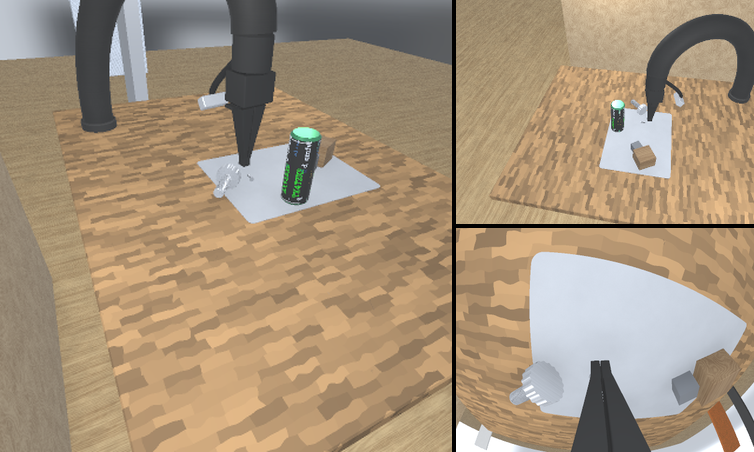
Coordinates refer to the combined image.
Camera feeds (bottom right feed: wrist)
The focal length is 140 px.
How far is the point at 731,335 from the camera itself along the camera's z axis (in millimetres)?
159

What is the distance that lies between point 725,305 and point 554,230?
0.20 m

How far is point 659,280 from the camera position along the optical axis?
111 millimetres

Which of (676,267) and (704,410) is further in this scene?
(704,410)

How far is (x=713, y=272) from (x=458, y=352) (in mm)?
354

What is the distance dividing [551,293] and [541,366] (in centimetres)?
7.6

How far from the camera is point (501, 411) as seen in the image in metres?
0.23

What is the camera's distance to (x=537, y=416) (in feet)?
0.75

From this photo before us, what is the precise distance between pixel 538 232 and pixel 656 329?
0.463 feet

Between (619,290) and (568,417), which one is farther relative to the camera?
(568,417)

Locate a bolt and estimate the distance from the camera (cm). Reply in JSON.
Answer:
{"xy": [539, 385], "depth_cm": 11.9}

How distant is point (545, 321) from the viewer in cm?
12.2

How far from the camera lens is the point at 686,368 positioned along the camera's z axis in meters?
0.18

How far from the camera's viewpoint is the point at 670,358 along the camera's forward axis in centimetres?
16.5

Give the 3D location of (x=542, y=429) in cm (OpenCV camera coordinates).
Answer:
(-15.0, 22.6, 27.5)

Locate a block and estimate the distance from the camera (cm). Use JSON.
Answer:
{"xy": [685, 387], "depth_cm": 16.9}

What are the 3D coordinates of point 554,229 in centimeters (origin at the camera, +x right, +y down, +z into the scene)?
(-3.6, -8.6, 8.0)

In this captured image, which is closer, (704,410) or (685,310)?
(685,310)

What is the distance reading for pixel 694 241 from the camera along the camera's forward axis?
0.09 m
